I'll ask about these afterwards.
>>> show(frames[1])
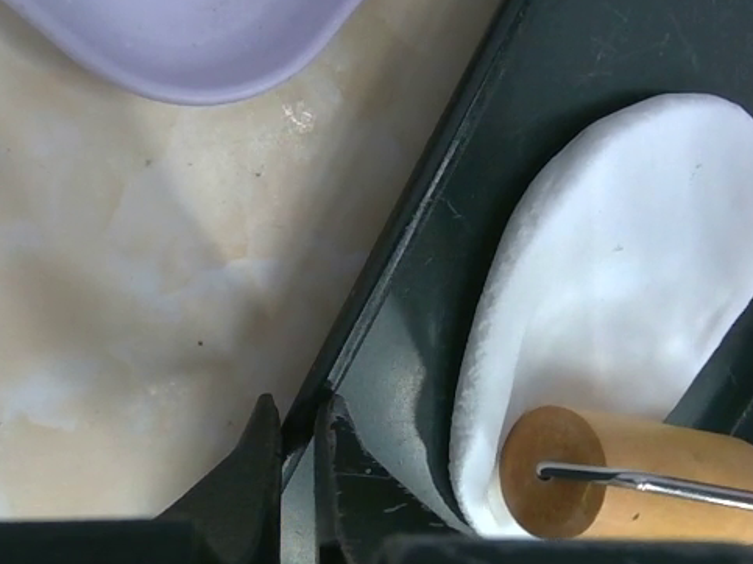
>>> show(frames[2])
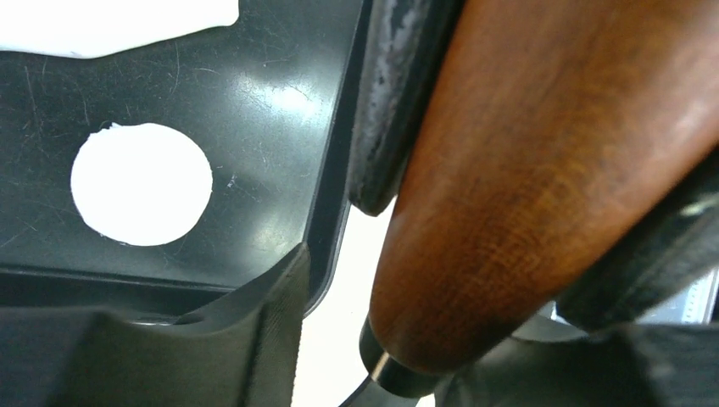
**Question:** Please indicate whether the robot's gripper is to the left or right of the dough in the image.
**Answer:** Right.

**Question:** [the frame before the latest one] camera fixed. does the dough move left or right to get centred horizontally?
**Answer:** Left.

